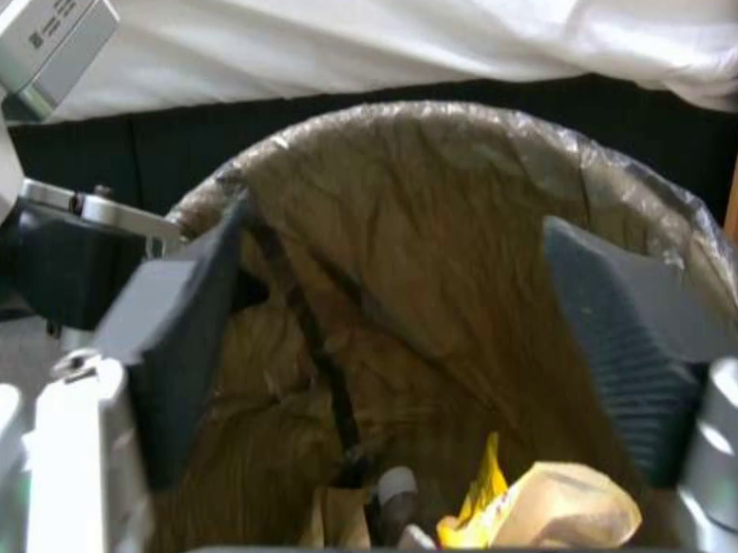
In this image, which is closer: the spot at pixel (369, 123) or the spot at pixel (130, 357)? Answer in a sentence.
Measured from the camera, the closer of the spot at pixel (369, 123) and the spot at pixel (130, 357) is the spot at pixel (130, 357).
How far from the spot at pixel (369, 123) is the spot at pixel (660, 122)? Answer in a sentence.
The spot at pixel (660, 122) and the spot at pixel (369, 123) sit about 0.509 metres from each other.
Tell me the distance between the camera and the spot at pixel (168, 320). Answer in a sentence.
The range from the camera to the spot at pixel (168, 320) is 0.091 metres.
